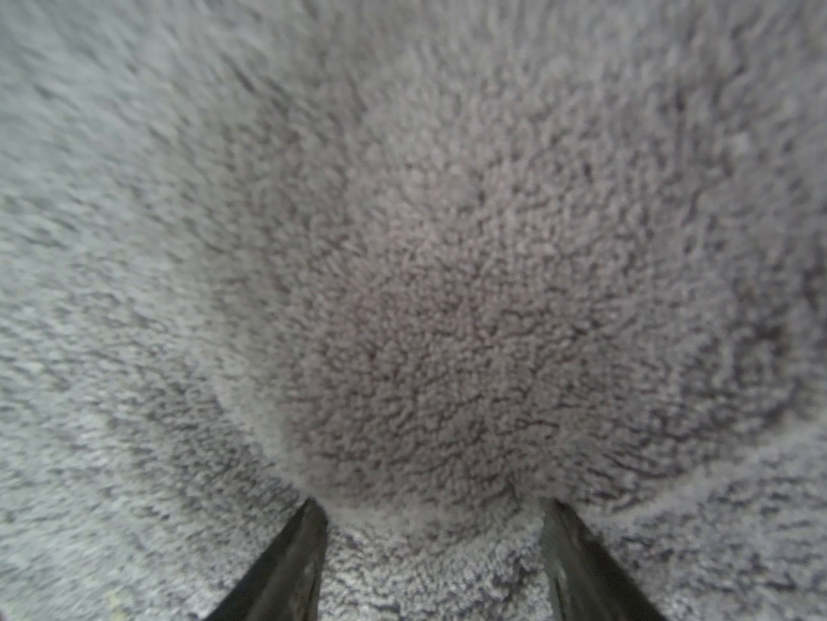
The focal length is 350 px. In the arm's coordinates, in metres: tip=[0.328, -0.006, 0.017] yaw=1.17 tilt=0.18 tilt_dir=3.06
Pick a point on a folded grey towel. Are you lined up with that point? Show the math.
Folded grey towel: pixel (430, 268)
Going straight down, the gripper lands at: (425, 512)
Error right in the picture ≈ 0.002 m
Error up in the picture ≈ 0.060 m
Picture right, in the arm's axes = (cos(yaw), sin(yaw)) = (cos(1.17), sin(1.17)) = (0.390, 0.921)
Picture up, in the arm's axes = (-sin(yaw), cos(yaw)) = (-0.921, 0.390)
Move = error right * picture right + error up * picture up = 0.002 * (0.390, 0.921) + 0.060 * (-0.921, 0.390) = (-0.054, 0.025) m
Target = tip + move = (0.328, -0.006) + (-0.054, 0.025) = (0.274, 0.019) m
Distance to move = sqrt((-0.054)^2 + 0.025^2) = 0.060 m
Lined up (within 0.02 m)? 0.060 >= 0.02, so no
